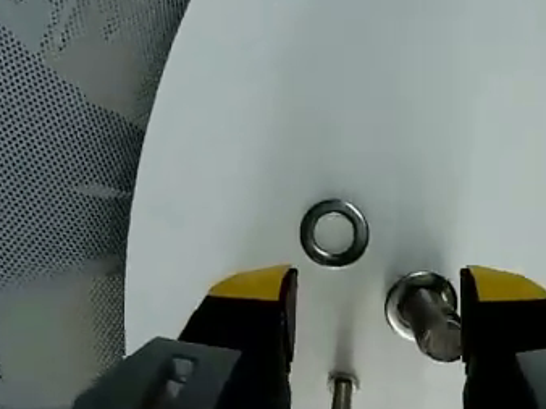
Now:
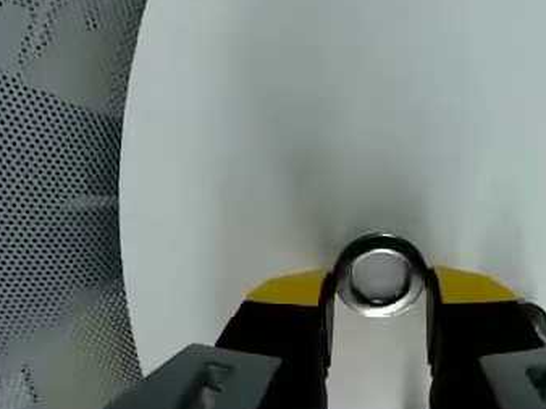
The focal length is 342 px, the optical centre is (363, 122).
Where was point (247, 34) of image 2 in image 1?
[255, 58]
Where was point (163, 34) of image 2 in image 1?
[193, 49]
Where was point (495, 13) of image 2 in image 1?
[437, 57]
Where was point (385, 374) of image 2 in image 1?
[323, 327]
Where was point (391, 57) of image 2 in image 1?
[353, 83]
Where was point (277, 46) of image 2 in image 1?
[274, 68]
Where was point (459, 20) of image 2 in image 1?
[407, 60]
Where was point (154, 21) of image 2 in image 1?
[187, 39]
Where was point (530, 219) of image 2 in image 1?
[449, 213]
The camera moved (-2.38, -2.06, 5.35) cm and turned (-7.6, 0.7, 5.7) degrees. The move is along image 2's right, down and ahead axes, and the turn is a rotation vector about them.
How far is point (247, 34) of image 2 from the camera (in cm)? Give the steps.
In image 1: (255, 58)
Lens distortion: too large to triangulate
Depth ≈ 14.4 cm
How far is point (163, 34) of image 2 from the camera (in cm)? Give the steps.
In image 1: (193, 49)
Lens distortion: too large to triangulate
Depth ≈ 14.5 cm
